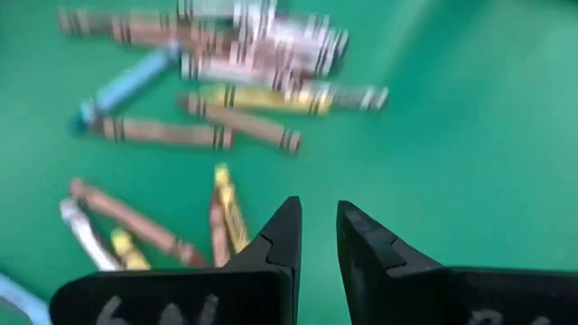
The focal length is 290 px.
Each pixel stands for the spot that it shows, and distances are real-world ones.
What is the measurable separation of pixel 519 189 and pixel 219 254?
227mm

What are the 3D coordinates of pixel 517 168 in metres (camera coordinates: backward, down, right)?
(-0.233, 0.004, 0.182)

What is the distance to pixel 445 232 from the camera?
0.659 ft

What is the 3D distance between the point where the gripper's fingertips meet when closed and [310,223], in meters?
0.08

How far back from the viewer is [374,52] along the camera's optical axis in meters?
0.26

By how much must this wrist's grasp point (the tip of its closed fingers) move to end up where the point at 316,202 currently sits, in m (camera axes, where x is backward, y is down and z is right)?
(-0.085, 0.007, 0.007)

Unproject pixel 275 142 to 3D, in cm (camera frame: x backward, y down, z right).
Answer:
(-20.2, -1.5, -0.9)

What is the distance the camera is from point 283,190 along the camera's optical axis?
193mm

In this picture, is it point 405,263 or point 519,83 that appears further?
point 519,83

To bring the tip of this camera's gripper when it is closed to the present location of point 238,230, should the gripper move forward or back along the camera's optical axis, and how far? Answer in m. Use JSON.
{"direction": "forward", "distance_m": 0.063}

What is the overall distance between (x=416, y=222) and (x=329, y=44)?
15.4 cm

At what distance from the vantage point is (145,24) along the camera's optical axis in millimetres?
221

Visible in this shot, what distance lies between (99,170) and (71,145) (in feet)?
0.08

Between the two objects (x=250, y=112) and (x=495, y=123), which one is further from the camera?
(x=495, y=123)

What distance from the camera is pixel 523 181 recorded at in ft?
0.75

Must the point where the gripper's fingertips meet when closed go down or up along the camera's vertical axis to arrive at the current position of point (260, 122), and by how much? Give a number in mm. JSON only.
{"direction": "up", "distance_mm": 47}

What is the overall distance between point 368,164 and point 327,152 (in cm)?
3.1

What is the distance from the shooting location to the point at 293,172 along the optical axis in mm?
199

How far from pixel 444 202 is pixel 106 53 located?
0.27m

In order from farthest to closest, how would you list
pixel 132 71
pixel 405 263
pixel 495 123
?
pixel 495 123 > pixel 132 71 > pixel 405 263

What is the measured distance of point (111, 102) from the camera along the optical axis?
19.2cm

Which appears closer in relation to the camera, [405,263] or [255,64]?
[405,263]

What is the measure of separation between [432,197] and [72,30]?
0.942 feet

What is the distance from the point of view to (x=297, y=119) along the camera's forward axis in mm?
216

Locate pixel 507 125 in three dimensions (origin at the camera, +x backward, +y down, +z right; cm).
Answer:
(-24.9, -3.3, 18.5)

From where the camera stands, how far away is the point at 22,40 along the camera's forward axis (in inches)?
8.06

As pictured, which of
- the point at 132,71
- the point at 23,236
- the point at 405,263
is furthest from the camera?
the point at 132,71
